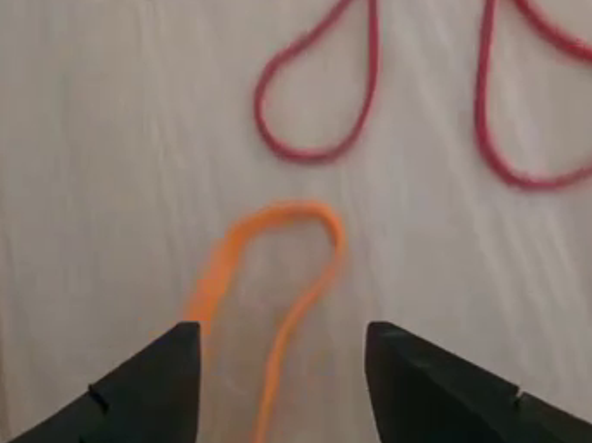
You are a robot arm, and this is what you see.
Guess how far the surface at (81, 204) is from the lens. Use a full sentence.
From where the picture was taken, the surface at (81, 204) is about 13.8 centimetres away.

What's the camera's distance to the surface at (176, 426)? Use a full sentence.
The surface at (176, 426) sits 7.9 centimetres from the camera.

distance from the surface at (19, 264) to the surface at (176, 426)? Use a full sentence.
A straight line from the surface at (19, 264) to the surface at (176, 426) would be 7.9 centimetres long.

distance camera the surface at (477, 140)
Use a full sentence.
The range from the camera to the surface at (477, 140) is 14.3 centimetres.

